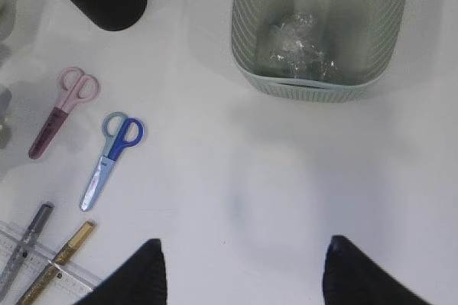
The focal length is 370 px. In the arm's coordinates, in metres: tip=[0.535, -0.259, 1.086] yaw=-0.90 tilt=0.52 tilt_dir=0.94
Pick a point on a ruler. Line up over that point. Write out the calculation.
Ruler: pixel (73, 283)
Spot straight below the gripper: (277, 209)
Gap right in the image ≈ -0.233 m
Gap up in the image ≈ -0.082 m
Image right, in the arm's axes = (cos(yaw), sin(yaw)) = (cos(-0.90), sin(-0.90)) = (0.622, -0.783)
Image up, in the arm's axes = (-sin(yaw), cos(yaw)) = (0.783, 0.622)
Move = gap right × image right + gap up × image up = -0.233 × (0.622, -0.783) + (-0.082) × (0.783, 0.622) = (-0.209, 0.131) m
Goal = tip + move = (0.535, -0.259) + (-0.209, 0.131) = (0.326, -0.128) m
Length of the move = √((-0.209)² + 0.131²) = 0.247 m
Lined up already (within 0.02 m)? 0.247 ≥ 0.02, so no
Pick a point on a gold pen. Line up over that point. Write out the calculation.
Gold pen: pixel (77, 241)
Spot straight below the gripper: (277, 209)
Gap right in the image ≈ -0.227 m
Gap up in the image ≈ -0.033 m
Image right, in the arm's axes = (cos(yaw), sin(yaw)) = (cos(-0.90), sin(-0.90)) = (0.622, -0.783)
Image up, in the arm's axes = (-sin(yaw), cos(yaw)) = (0.783, 0.622)
Move = gap right × image right + gap up × image up = -0.227 × (0.622, -0.783) + (-0.033) × (0.783, 0.622) = (-0.167, 0.157) m
Goal = tip + move = (0.535, -0.259) + (-0.167, 0.157) = (0.368, -0.102) m
Length of the move = √((-0.167)² + 0.157²) = 0.229 m
Lined up already (within 0.02 m)? 0.229 ≥ 0.02, so no
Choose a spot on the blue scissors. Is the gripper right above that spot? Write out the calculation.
Blue scissors: pixel (116, 144)
Spot straight below the gripper: (277, 209)
Gap right in the image ≈ -0.188 m
Gap up in the image ≈ 0.077 m
Image right, in the arm's axes = (cos(yaw), sin(yaw)) = (cos(-0.90), sin(-0.90)) = (0.622, -0.783)
Image up, in the arm's axes = (-sin(yaw), cos(yaw)) = (0.783, 0.622)
Move = gap right × image right + gap up × image up = -0.188 × (0.622, -0.783) + 0.077 × (0.783, 0.622) = (-0.057, 0.195) m
Goal = tip + move = (0.535, -0.259) + (-0.057, 0.195) = (0.478, -0.064) m
Length of the move = √((-0.057)² + 0.195²) = 0.203 m
Lined up (within 0.02 m)? 0.203 ≥ 0.02, so no
